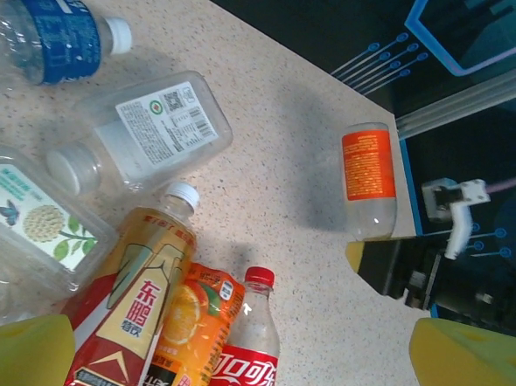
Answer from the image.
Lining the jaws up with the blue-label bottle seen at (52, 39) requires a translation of 13.5 centimetres to the left and 7.1 centimetres up.
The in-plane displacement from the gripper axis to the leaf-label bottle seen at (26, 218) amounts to 13.0 centimetres to the left and 2.5 centimetres down.
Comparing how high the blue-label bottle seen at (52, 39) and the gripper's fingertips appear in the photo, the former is higher.
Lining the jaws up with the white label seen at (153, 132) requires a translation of 7.5 centimetres to the left and 0.0 centimetres up.
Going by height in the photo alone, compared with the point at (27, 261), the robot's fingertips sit lower.
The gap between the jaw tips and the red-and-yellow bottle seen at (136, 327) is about 15.5 centimetres.
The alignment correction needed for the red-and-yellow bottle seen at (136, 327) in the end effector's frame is 6.9 centimetres to the left and 10.0 centimetres down.
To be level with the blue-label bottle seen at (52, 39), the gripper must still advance 19.7 centimetres.
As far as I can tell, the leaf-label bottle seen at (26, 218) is 20.4 centimetres from the camera.
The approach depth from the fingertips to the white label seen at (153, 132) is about 21.7 centimetres.
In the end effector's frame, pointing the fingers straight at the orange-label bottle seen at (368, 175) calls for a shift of 13.7 centimetres to the right and 6.2 centimetres down.
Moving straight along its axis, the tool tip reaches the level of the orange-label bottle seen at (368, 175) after 28.0 centimetres.
